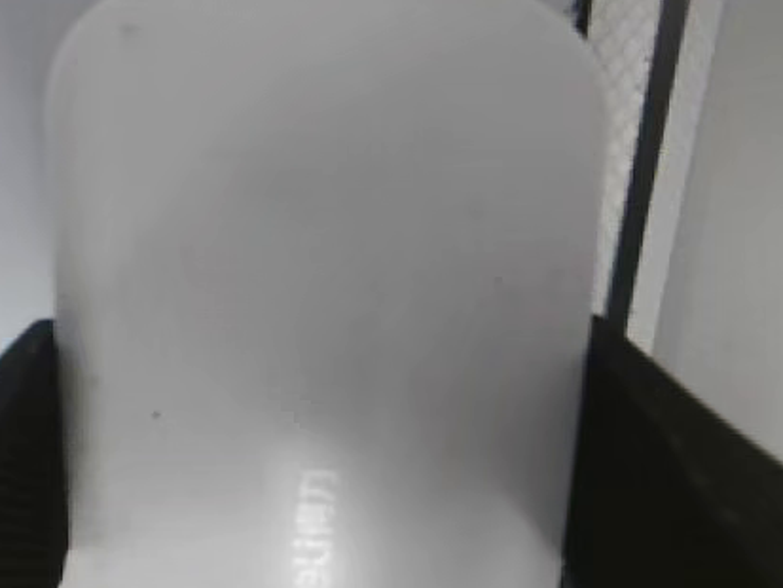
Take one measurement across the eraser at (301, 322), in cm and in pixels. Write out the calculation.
Actual size ≈ 5.9 cm
Edge pixels: (58, 321), (589, 325)
Size in the image = √((589 − 58)² + (325 − 321)²) = 531 px
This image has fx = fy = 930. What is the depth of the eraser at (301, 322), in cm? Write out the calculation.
Distance = focal length × actual size / size in the image = 930 × 5.9 / 531 = 10.3 cm
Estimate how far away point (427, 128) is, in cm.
9.8
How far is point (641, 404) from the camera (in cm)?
9.2
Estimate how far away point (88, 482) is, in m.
0.109
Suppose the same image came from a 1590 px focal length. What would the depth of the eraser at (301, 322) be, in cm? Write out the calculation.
Distance = focal length × actual size / size in the image = 1590 × 5.9 / 531 = 17.7 cm
